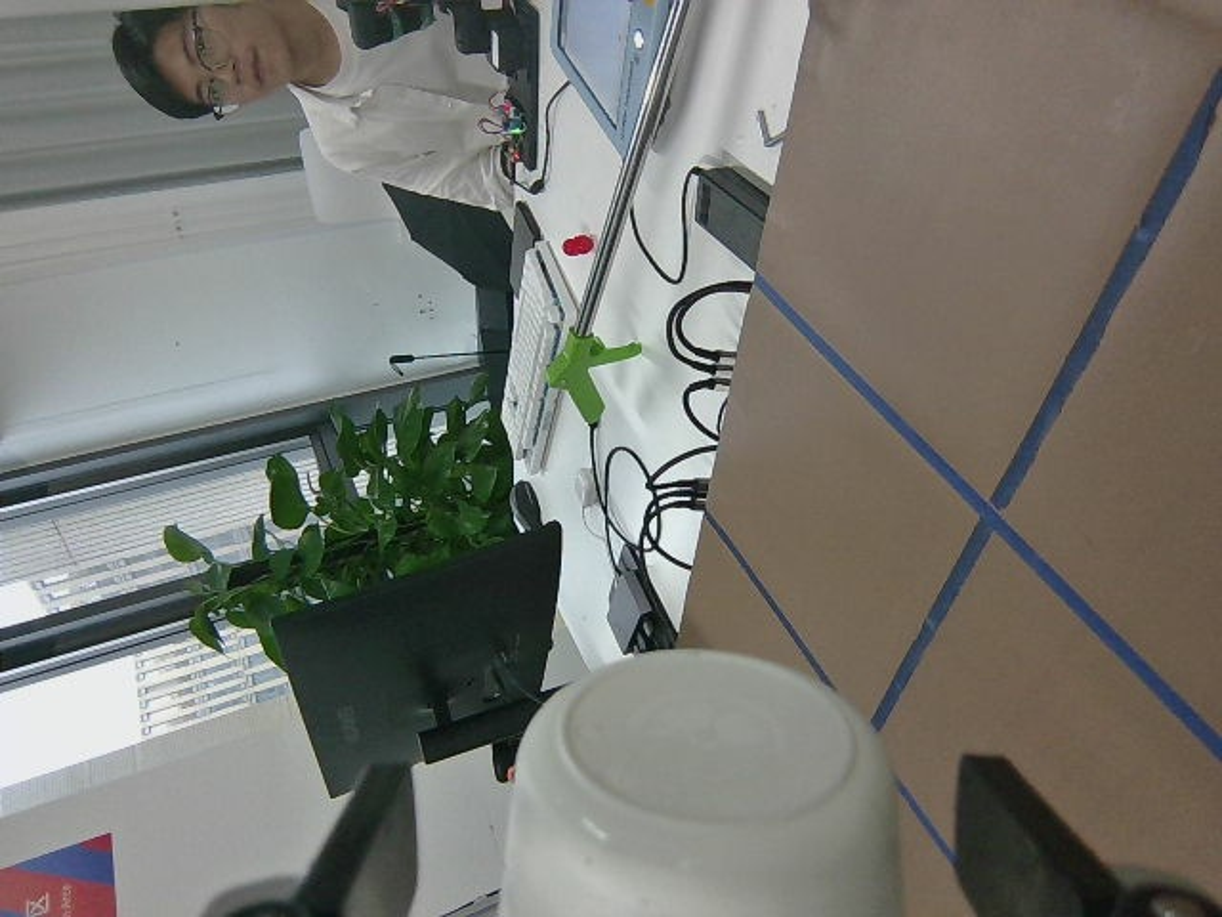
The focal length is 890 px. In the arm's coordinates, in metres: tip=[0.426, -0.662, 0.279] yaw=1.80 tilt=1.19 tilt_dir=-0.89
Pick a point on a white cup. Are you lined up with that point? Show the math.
White cup: at (697, 782)
Spot straight below the gripper: right of the image
Error right in the image ≈ 0.025 m, ignoring height (the point only appears left of the landing spot because of the viewpoint)
Error up in the image ≈ 0.031 m
Image right, in the arm's axes = (cos(yaw), sin(yaw)) = (cos(1.80), sin(1.80)) = (-0.227, 0.974)
Image up, in the arm's axes = (-sin(yaw), cos(yaw)) = (-0.974, -0.227)
Move = error right * image right + error up * image up = 0.025 * (-0.227, 0.974) + 0.031 * (-0.974, -0.227) = (-0.036, 0.017) m
Goal = tip + move = (0.426, -0.662) + (-0.036, 0.017) = (0.390, -0.645) m
Length of the move = sqrt((-0.036)^2 + 0.017^2) = 0.040 m
Lined up (within 0.02 m)? 0.040 >= 0.02, so no
